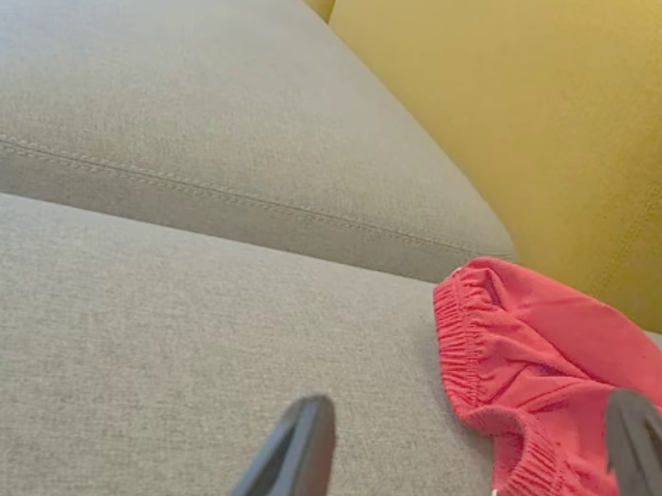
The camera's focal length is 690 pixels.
distance from camera to pixel column 160, row 416?
Approximately 0.250 m
I want to know how far pixel column 106, row 448 is from the camera.
Approximately 0.230 m
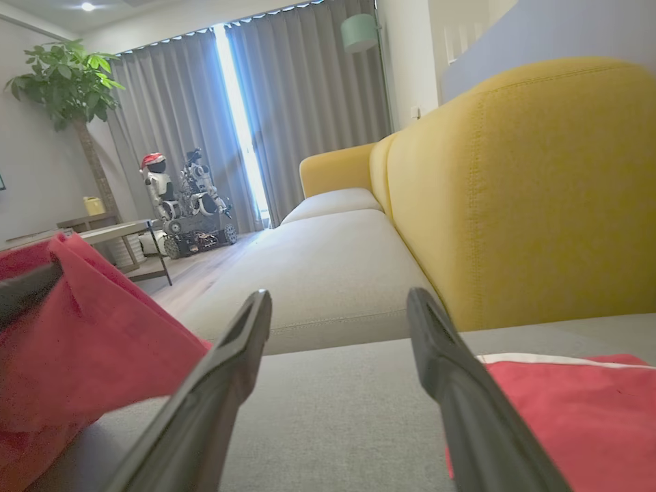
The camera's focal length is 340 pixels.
distance from camera to the backrest at pixel column 526, row 191?
Approximately 0.459 m
I want to know how far pixel column 283, row 65 is from the camera.
Approximately 3.554 m
